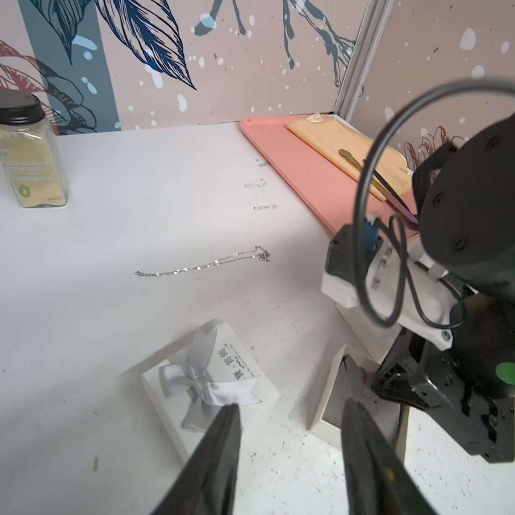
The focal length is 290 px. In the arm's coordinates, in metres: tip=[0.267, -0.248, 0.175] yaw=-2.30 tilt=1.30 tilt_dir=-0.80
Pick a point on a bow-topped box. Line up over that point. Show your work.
Bow-topped box: at (210, 376)
Going straight down, the gripper lands at: (230, 506)
Error right in the picture ≈ -0.030 m
Error up in the picture ≈ 0.067 m
Picture right, in the arm's axes = (cos(yaw), sin(yaw)) = (cos(-2.30), sin(-2.30)) = (-0.666, -0.746)
Picture up, in the arm's axes = (-sin(yaw), cos(yaw)) = (0.746, -0.666)
Move = error right × picture right + error up × picture up = -0.030 × (-0.666, -0.746) + 0.067 × (0.746, -0.666) = (0.070, -0.022) m
Goal = tip + move = (0.267, -0.248) + (0.070, -0.022) = (0.337, -0.270) m
Distance to move = √(0.070² + (-0.022)²) = 0.073 m
Lined up already (within 0.02 m)? 0.073 ≥ 0.02, so no
